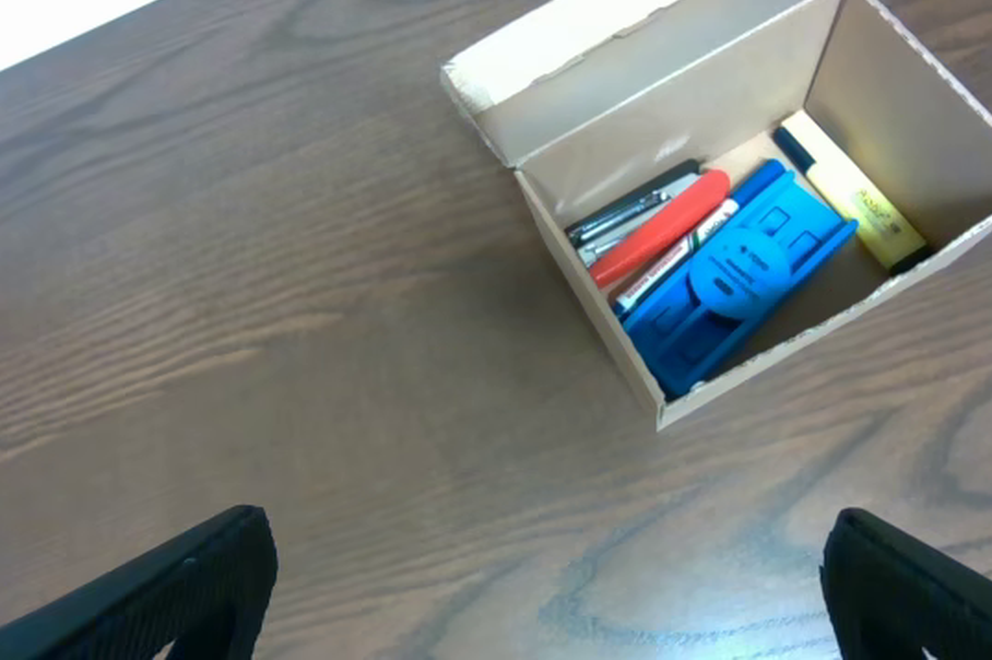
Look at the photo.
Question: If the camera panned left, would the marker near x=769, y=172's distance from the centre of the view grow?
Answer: Yes

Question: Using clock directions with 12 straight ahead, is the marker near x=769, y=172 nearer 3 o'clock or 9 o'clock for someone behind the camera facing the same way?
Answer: 3 o'clock

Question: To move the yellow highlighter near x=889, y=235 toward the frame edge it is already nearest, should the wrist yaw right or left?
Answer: Left

